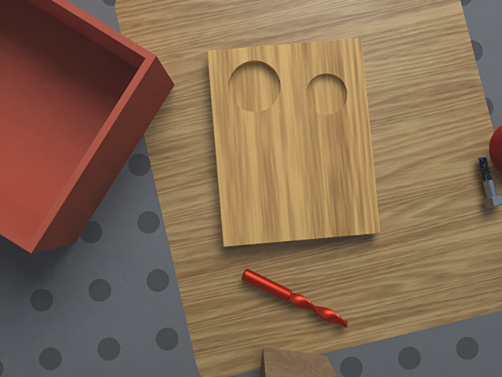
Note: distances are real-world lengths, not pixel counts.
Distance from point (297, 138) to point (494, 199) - 163 millimeters
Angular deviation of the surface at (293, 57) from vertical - 90 deg
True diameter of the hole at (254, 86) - 41 millimeters
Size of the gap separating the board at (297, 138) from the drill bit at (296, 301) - 19 millimeters
